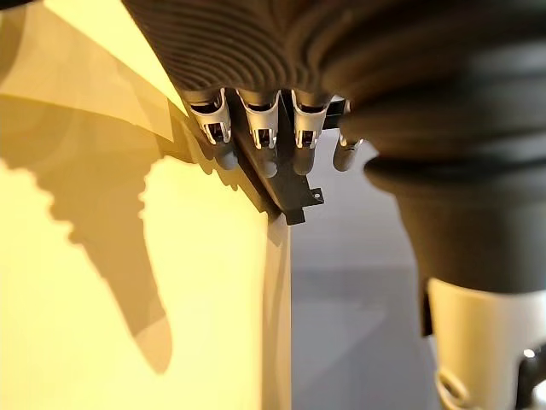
- How far away from the viewer does the spot at 76,249 sit?
[A] 7.0 cm
[B] 4.7 cm
- [A] 7.0 cm
- How far away from the viewer does the spot at 192,376 sit?
[A] 5.8 cm
[B] 12.1 cm
[C] 25.2 cm
- [B] 12.1 cm
- How far away from the viewer does the spot at 177,387 sit?
[A] 11.0 cm
[B] 37.3 cm
[C] 20.2 cm
- [A] 11.0 cm
- How far away from the viewer does the spot at 55,312 sit?
[A] 4.0 cm
[B] 6.4 cm
- [B] 6.4 cm
- How far away from the viewer does the spot at 451,119 sit?
[A] 6.4 cm
[B] 4.2 cm
- [B] 4.2 cm
- How far away from the viewer does the spot at 107,383 sit?
[A] 7.7 cm
[B] 2.1 cm
[C] 4.0 cm
[D] 14.8 cm
- [A] 7.7 cm
- If I'm looking through this camera, how far away is the spot at 306,127?
[A] 119.4 cm
[B] 13.0 cm
[C] 57.0 cm
[D] 27.2 cm
- [B] 13.0 cm
